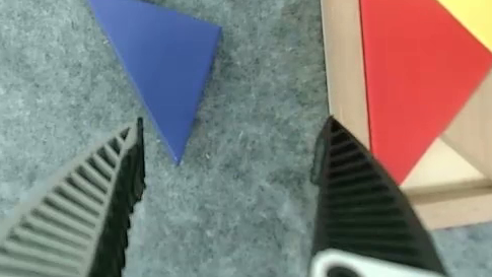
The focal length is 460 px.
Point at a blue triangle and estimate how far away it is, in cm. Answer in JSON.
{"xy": [157, 57], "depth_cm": 14.7}
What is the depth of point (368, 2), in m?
0.156
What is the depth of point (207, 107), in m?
0.159
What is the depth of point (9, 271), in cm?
8.0
